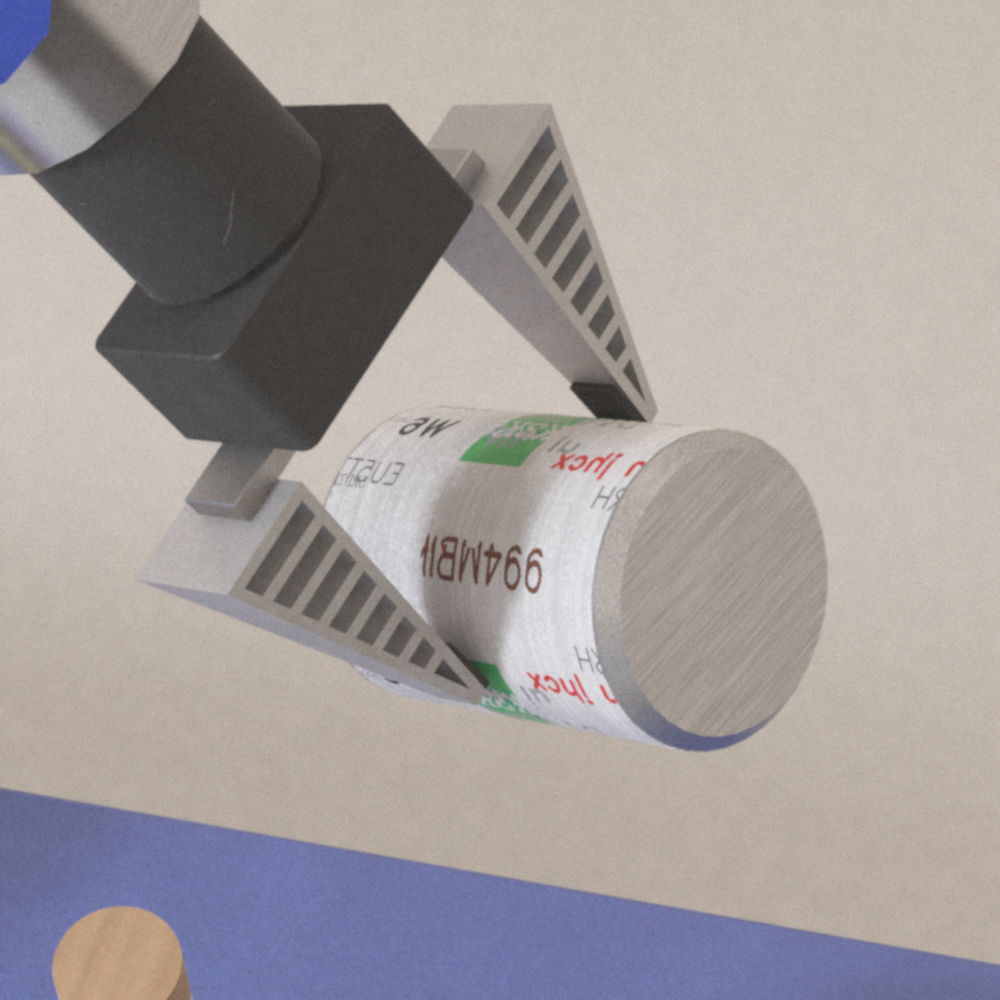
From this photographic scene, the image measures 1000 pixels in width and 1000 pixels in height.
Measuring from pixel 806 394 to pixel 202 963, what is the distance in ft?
4.182

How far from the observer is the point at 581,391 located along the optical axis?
2.614ft

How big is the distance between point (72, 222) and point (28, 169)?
5.539 ft

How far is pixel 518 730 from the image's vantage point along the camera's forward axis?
6.887 feet

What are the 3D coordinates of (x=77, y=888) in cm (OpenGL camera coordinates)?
(-13.2, -12.2, -103.5)

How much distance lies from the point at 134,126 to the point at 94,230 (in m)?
0.032

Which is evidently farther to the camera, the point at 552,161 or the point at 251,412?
the point at 552,161

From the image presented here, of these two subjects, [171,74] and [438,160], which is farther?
[438,160]

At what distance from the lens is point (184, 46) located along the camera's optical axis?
0.682 meters

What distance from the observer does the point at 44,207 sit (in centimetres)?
235.9

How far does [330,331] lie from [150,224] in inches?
1.83

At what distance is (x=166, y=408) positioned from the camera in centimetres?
73.5

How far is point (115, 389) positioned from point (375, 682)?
1468 mm

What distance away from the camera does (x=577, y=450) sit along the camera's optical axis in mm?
759

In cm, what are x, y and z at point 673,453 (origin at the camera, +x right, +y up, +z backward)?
(3.9, 1.0, -74.1)

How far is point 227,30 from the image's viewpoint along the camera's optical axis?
8.033 feet

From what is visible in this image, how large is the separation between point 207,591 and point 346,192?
0.091 metres

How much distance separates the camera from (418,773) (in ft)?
6.838

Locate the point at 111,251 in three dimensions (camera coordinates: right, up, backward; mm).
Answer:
(-83, 53, -706)

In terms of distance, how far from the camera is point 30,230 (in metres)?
2.348
